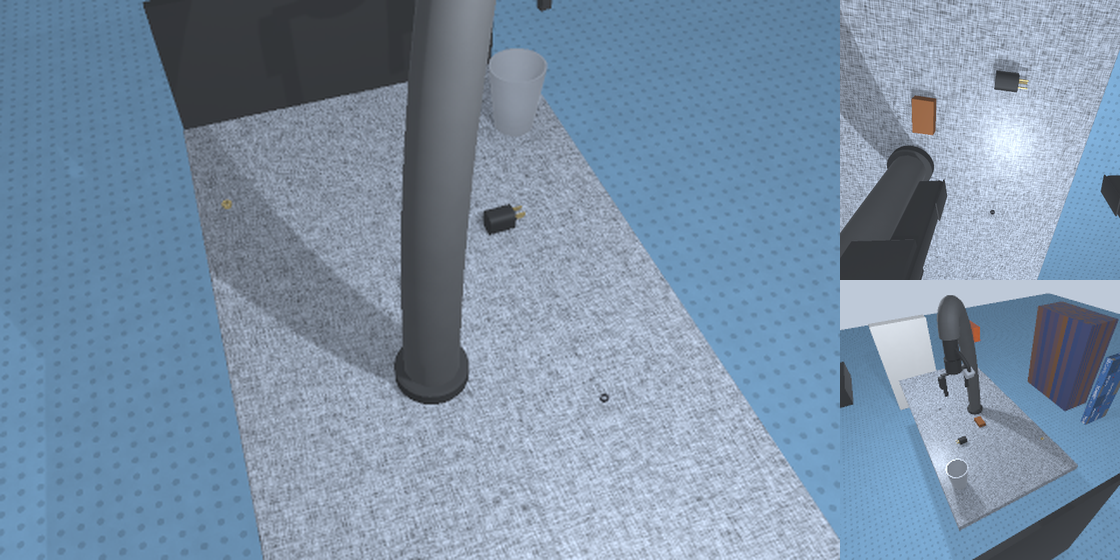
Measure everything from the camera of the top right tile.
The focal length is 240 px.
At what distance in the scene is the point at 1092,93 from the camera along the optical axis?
413mm

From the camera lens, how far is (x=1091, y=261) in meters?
1.554

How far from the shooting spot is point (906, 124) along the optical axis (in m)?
0.470

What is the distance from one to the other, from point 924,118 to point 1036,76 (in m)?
0.210

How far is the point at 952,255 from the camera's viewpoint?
24.64 inches

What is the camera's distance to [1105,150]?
3.895ft

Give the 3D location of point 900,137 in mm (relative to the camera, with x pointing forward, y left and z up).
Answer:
(483, 154, 5)

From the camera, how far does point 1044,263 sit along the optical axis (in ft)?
5.229

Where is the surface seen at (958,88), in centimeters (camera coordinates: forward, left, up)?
(43.1, 3.7, 9.0)

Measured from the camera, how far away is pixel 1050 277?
1.654 meters

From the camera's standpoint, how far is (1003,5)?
1.210 feet

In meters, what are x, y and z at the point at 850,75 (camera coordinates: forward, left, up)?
(0.437, 0.222, 0.111)

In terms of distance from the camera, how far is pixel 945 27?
15.33 inches
